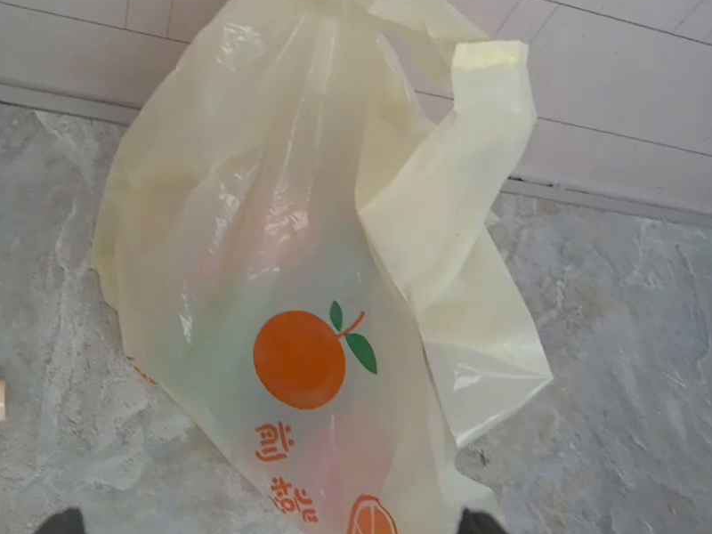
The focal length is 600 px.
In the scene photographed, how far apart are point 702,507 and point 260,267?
45.9cm

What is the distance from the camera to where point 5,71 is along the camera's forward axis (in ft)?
1.614

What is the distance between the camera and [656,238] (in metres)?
0.732

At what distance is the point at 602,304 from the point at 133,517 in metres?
0.479

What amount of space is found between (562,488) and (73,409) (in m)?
0.384

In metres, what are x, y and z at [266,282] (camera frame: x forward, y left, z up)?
(0.334, 0.052, -0.007)

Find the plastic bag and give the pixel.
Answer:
(273,185)

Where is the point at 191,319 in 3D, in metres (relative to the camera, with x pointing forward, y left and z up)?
(0.349, 0.099, -0.029)

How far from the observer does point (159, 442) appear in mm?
415

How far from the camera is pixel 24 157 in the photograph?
0.455 meters

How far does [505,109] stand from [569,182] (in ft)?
1.737

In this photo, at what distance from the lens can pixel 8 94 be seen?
47.7 centimetres

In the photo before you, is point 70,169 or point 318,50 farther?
point 70,169

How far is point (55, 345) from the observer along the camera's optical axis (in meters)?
0.410

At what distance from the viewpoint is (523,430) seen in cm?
53.9

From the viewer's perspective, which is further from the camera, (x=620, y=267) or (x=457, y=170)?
(x=620, y=267)

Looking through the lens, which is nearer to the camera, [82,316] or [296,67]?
[296,67]

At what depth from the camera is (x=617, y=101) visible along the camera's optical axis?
64.2cm
